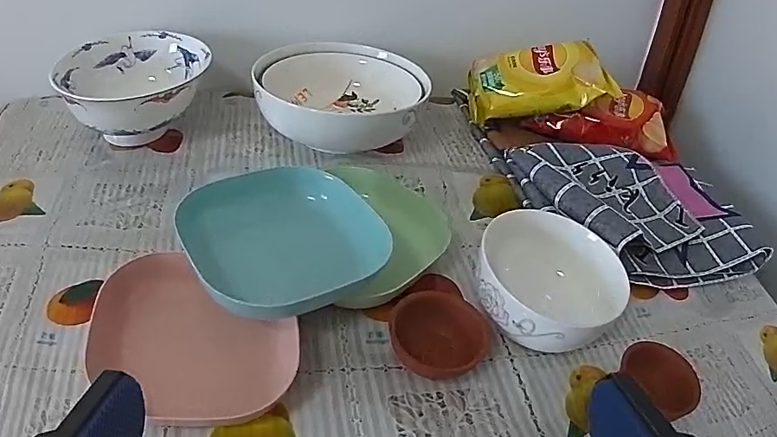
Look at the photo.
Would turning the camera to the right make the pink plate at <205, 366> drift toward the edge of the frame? Yes
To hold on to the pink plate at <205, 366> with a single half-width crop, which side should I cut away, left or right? Right
